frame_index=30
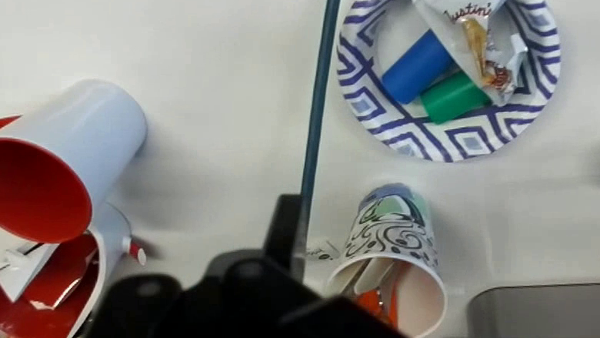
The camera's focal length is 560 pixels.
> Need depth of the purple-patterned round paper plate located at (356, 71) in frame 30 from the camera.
It's roughly 39.8 cm from the lens.
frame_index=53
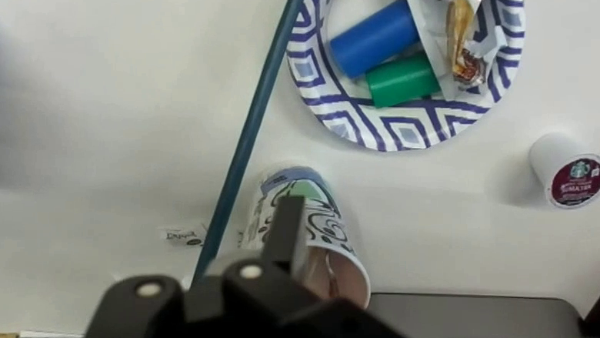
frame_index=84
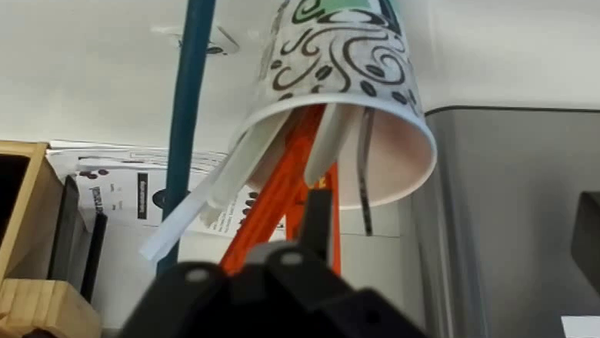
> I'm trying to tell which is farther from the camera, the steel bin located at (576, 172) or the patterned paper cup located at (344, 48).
Looks like the steel bin.
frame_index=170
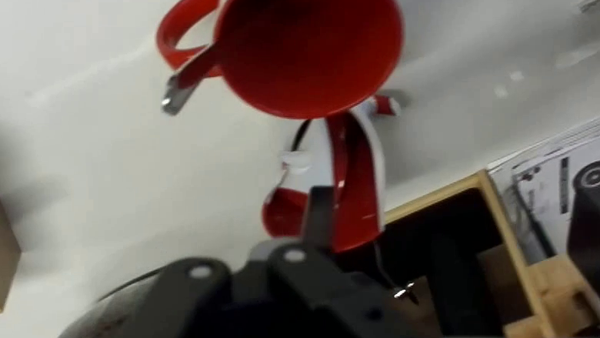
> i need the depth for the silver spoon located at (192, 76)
28.0 cm or so.
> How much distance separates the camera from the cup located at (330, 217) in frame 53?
Its depth is about 36.4 cm.
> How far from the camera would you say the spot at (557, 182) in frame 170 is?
Roughly 51.4 cm.
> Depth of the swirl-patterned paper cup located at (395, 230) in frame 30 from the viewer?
The camera is 40.4 cm from the swirl-patterned paper cup located at (395, 230) in frame 30.
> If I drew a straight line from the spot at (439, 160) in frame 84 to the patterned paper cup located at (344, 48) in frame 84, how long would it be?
Just about 16.7 cm.
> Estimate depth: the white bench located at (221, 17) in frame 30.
Roughly 42.5 cm.
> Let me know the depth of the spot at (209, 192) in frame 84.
Depth: 22.4 cm.
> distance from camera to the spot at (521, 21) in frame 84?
Somewhere near 31.3 cm.
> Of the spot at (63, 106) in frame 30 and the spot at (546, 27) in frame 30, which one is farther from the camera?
The spot at (63, 106) in frame 30 is deeper.
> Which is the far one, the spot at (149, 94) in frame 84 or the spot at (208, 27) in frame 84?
The spot at (149, 94) in frame 84 lies farther out.
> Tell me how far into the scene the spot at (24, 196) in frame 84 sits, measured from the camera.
Roughly 42.0 cm from the viewpoint.
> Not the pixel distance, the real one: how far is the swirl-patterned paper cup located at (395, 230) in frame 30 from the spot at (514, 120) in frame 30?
Around 11.5 cm.
